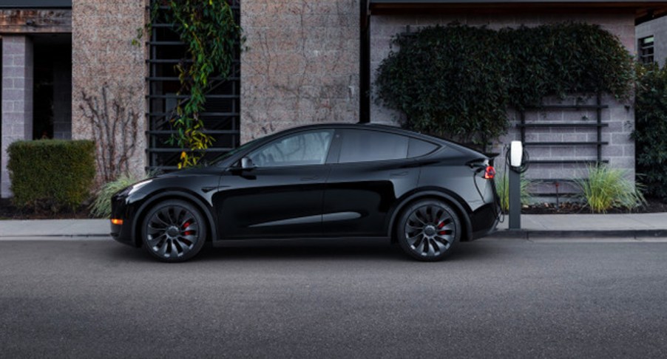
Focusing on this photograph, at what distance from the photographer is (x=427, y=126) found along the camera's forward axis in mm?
13562

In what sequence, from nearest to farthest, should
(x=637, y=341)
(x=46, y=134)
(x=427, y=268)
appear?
(x=637, y=341)
(x=427, y=268)
(x=46, y=134)

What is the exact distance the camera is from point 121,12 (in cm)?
1475

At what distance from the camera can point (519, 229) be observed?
34.6 ft

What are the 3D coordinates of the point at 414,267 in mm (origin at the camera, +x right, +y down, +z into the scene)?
(898, 971, 8219)

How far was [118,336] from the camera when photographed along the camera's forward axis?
5.32m

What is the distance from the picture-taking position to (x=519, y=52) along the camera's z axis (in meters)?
13.7

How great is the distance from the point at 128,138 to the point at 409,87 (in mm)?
5660

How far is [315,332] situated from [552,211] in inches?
344

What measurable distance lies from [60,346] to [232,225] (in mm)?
3491

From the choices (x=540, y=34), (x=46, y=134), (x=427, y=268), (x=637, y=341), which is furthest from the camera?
(x=46, y=134)

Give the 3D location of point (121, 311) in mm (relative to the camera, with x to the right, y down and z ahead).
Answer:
(-1742, 1086, 6098)

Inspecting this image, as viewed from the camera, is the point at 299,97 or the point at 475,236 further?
the point at 299,97

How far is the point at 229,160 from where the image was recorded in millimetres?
8602

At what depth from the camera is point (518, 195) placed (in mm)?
10641

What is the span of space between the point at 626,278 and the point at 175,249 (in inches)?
190

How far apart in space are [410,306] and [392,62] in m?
8.44

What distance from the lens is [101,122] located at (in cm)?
1473

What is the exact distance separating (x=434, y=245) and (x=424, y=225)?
253 mm

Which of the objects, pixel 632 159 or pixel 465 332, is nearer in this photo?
pixel 465 332

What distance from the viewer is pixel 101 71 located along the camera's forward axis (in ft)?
48.5

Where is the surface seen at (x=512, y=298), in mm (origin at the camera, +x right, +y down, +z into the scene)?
(1569, 1050, 6516)
